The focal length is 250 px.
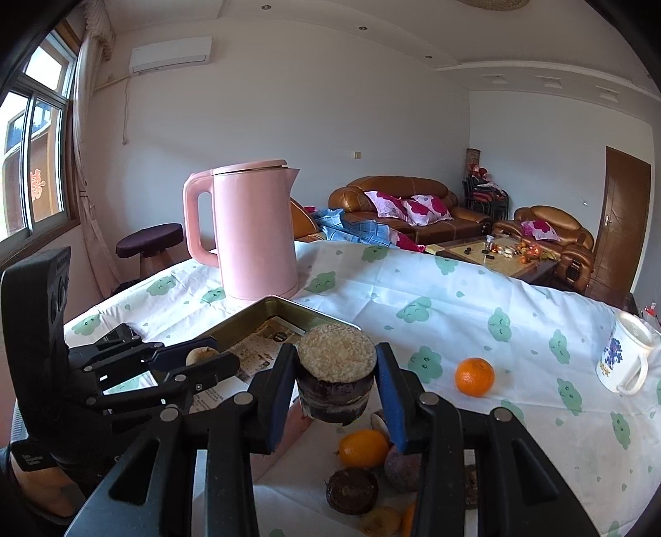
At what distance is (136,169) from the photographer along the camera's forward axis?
62.65 inches

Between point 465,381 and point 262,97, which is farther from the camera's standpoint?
point 262,97

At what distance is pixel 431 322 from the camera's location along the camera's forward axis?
36.3 centimetres

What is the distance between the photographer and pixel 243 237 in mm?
362

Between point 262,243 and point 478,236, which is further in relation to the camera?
point 478,236

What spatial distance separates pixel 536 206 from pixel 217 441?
4248 millimetres

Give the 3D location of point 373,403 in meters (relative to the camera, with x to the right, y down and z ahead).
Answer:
(0.041, 0.122, 0.238)

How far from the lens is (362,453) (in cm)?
16.3

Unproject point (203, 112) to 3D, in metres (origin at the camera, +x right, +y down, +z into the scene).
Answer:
(-1.204, -1.600, 1.719)

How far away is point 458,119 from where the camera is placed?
3315mm

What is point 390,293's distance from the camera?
420mm

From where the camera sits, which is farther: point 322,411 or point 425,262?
point 425,262

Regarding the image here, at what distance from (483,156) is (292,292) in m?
4.700

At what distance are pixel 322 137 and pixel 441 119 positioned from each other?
7.283ft

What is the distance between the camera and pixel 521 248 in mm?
1657

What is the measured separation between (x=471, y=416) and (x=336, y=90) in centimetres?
313.5

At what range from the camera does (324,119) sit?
7.707ft

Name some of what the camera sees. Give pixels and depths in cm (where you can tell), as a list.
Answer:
- white mug (624, 359)
- table (455, 298): 38.9 cm
